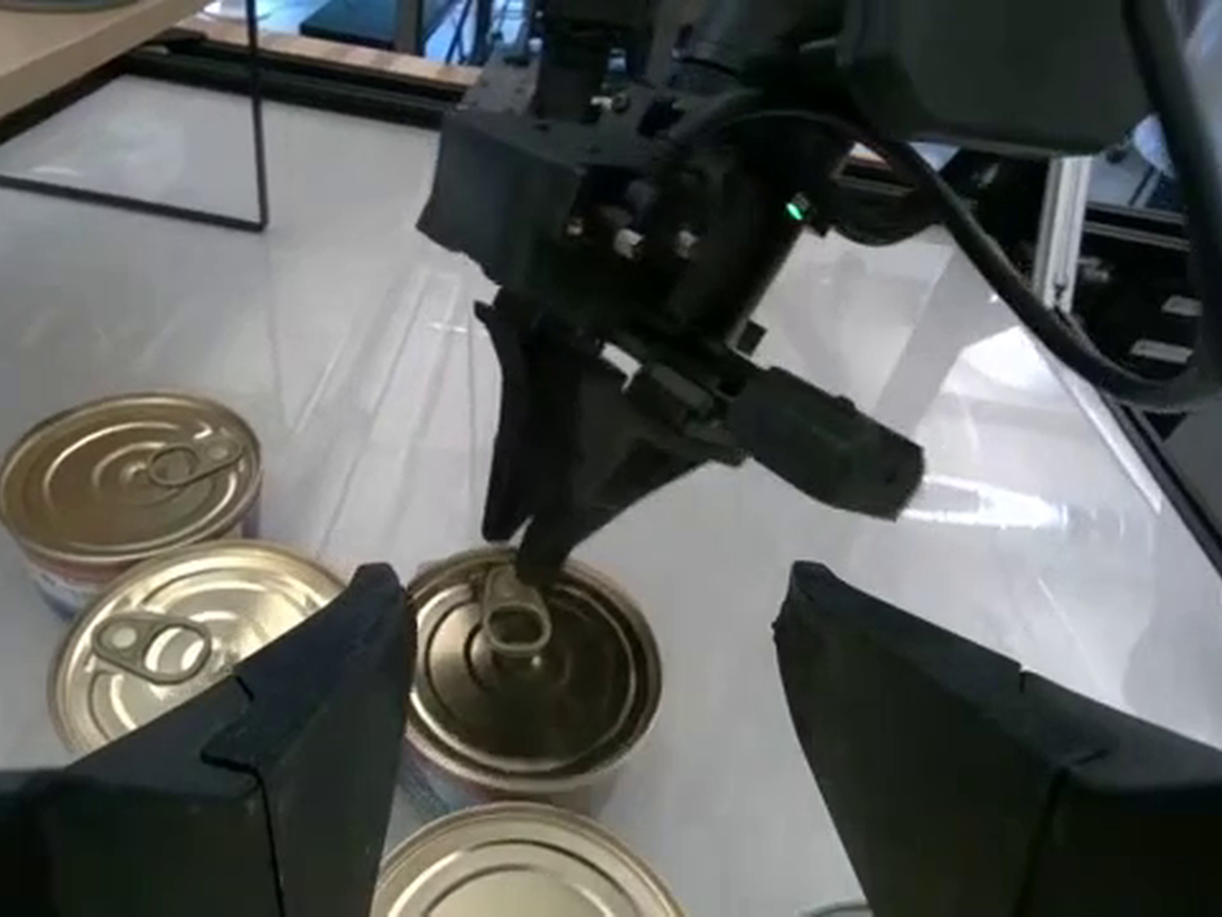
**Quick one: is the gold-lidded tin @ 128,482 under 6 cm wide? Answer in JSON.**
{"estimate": false}

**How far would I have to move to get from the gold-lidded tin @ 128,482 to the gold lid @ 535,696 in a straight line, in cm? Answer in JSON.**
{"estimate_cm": 15.7}

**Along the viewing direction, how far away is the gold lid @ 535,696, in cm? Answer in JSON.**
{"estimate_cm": 24.1}

